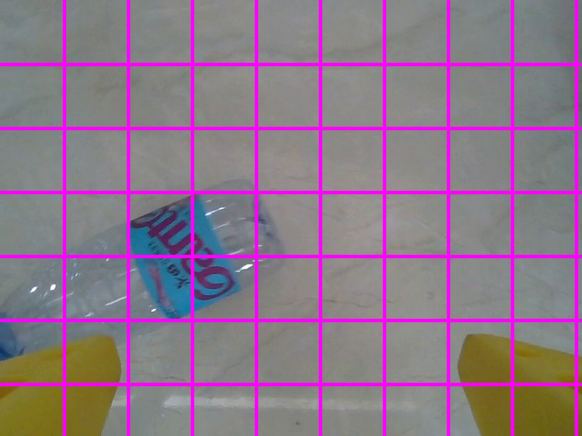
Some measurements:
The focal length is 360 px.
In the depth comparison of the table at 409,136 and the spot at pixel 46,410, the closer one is the spot at pixel 46,410.
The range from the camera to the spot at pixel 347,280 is 0.295 metres.
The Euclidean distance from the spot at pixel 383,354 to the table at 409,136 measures 0.190 metres.
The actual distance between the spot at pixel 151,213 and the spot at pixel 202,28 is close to 0.167 metres.
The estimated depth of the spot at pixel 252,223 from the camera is 0.225 metres.
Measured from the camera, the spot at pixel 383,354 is 0.295 metres away.
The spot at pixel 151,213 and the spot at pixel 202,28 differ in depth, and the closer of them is the spot at pixel 151,213.
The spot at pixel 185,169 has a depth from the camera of 0.277 metres.
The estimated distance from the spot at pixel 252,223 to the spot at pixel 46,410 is 0.164 metres.
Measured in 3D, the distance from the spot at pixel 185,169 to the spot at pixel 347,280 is 0.158 metres.
